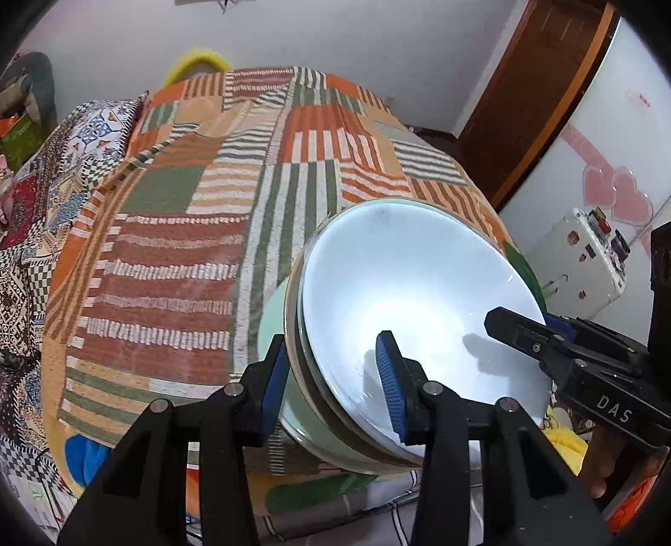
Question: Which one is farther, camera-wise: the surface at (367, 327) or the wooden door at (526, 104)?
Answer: The wooden door at (526, 104), it's more distant.

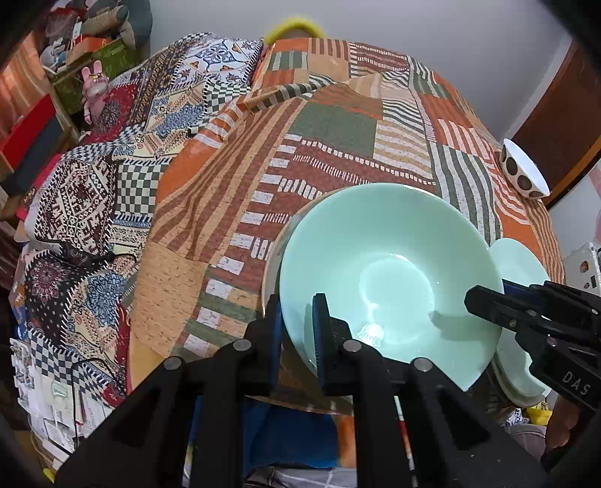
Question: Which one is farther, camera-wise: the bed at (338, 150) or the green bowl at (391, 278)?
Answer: The bed, it's more distant.

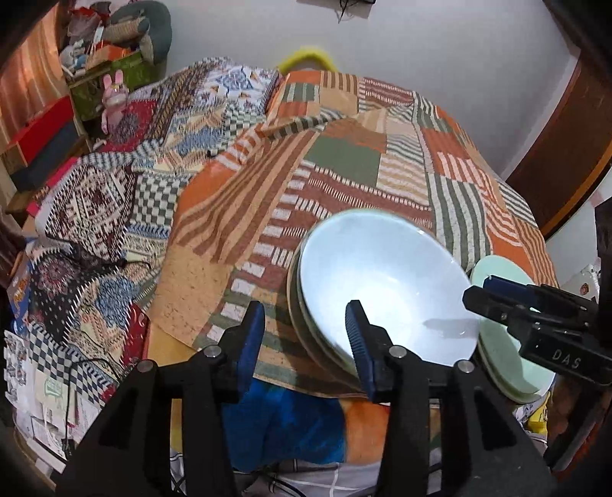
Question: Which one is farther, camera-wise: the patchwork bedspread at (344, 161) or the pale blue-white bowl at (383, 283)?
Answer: The patchwork bedspread, it's more distant.

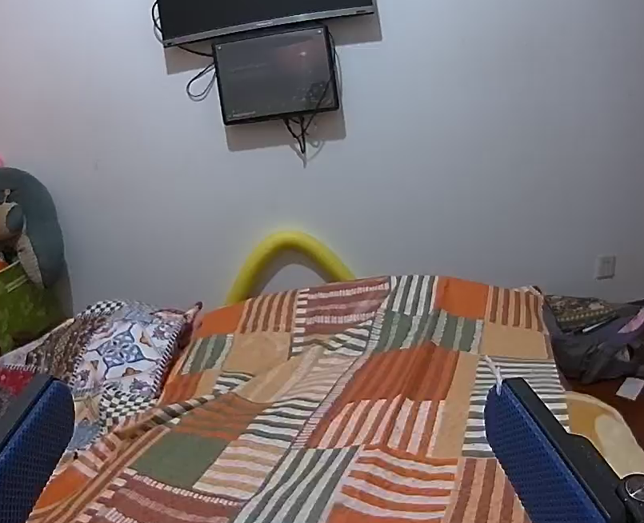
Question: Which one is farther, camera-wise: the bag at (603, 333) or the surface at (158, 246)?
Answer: The surface at (158, 246), it's more distant.

